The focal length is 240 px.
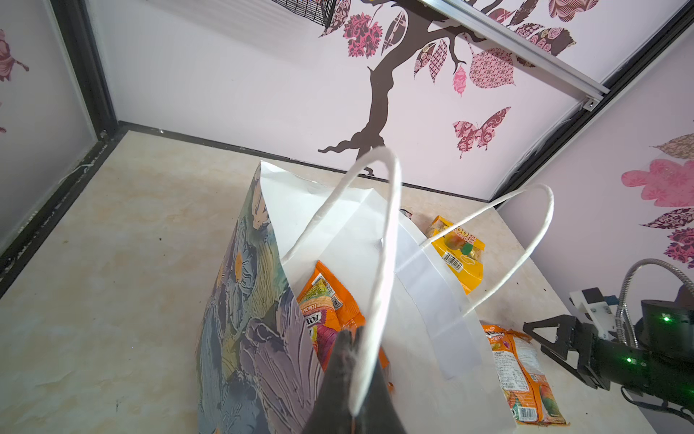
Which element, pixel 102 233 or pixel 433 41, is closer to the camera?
pixel 102 233

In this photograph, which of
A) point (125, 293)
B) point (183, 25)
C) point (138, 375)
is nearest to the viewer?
point (138, 375)

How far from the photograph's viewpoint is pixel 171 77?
49.3 cm

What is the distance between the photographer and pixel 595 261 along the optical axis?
68.6 centimetres

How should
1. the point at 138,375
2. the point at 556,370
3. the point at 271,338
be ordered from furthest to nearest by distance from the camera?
the point at 556,370 → the point at 138,375 → the point at 271,338

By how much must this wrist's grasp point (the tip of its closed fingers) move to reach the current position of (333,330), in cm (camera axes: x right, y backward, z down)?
(-1.9, -17.4, 7.7)

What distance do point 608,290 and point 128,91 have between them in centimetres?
124.6

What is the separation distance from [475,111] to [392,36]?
1.102 feet

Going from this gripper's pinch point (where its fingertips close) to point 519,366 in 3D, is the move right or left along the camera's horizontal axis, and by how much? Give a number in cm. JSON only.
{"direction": "right", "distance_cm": 32.5}

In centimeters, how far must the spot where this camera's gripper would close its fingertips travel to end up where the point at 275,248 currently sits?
5.9

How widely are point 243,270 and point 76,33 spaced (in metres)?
0.54

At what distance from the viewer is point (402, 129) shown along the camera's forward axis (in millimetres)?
695

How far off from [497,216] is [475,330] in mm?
808

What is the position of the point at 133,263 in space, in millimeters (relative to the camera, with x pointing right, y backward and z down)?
(-319, -354, 78)

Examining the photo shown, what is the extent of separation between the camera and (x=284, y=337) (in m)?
0.11

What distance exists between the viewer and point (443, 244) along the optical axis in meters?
0.55

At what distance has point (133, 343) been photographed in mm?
298

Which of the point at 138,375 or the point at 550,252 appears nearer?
the point at 138,375

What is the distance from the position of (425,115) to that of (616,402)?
2.469 feet

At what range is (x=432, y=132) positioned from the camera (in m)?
0.72

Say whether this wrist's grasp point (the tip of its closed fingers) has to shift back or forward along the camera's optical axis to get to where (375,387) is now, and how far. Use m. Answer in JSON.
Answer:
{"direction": "back", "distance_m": 0.029}

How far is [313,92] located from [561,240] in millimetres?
854

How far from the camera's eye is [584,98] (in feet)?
2.42

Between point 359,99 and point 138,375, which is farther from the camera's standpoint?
point 359,99

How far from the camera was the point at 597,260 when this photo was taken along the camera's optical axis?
682 millimetres

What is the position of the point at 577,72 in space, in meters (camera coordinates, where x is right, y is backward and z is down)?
(0.594, -0.631, -0.327)

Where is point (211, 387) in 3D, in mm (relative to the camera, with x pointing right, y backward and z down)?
(-115, -200, 140)
